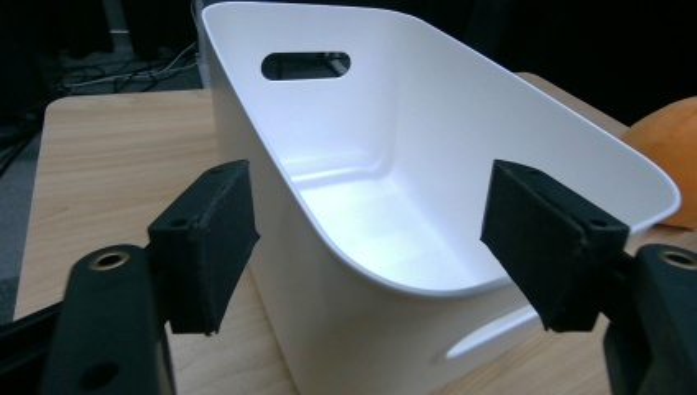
Q: Could you figure out which of the plush at (669, 148) and the bin at (512, 124) is farther away? Tell me briefly.
A: My answer is the plush.
Q: Pick the farther one: point (127, 32) or point (401, 186). Tell me briefly.
A: The more distant is point (127, 32).
Q: Which is the far one, point (332, 351) or point (180, 120)? Tell me briefly.
A: Point (180, 120) is the farther one.
Q: How far into the scene is point (664, 231), counting from the camera? No need to be exact. Tell me briefly.
A: That's 403 millimeters.
Q: Point (55, 58) or point (370, 359): which one is nearer the camera? Tell me briefly.
A: Point (370, 359) is the nearer one.
Q: How far do you reckon point (370, 359) is from the plush at (669, 148)? No need to be exact. Tell me briefly.
A: My estimate is 412 millimeters.
